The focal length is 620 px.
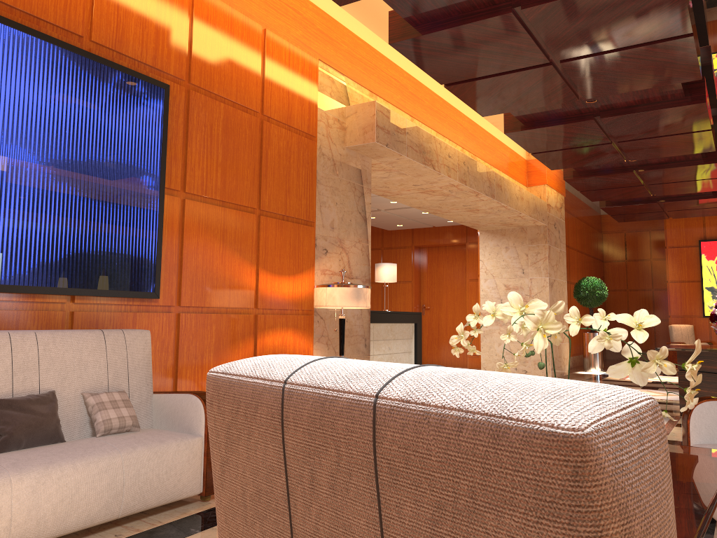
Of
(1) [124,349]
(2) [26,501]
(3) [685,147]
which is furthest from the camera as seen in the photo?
(3) [685,147]

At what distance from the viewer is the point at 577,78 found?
5.85 m

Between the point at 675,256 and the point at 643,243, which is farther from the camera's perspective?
the point at 643,243

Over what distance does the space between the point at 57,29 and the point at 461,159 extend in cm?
529

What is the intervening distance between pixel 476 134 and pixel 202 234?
19.5 ft

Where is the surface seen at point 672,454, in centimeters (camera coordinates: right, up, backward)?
(124, -83, -244)

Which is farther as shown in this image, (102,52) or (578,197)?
(578,197)

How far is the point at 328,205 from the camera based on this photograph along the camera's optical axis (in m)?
5.96

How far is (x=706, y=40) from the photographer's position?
6.99m

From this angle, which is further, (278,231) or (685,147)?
(685,147)

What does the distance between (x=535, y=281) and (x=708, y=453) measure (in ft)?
29.4

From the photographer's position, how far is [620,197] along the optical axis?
37.5 feet

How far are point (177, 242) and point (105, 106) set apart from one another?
39.8 inches

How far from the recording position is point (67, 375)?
3.21m

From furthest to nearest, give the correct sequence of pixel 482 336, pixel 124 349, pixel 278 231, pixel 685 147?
pixel 482 336, pixel 685 147, pixel 278 231, pixel 124 349

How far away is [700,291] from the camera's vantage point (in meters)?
14.0

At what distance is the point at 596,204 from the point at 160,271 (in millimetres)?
15078

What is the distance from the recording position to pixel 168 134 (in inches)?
168

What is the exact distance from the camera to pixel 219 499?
29.9 inches

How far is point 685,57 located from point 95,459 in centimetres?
540

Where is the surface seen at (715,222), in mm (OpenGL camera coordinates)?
(8046, 489, -13966)

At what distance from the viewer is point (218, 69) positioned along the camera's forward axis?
4.72 meters

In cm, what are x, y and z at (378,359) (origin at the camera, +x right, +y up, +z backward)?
(31, -180, -971)
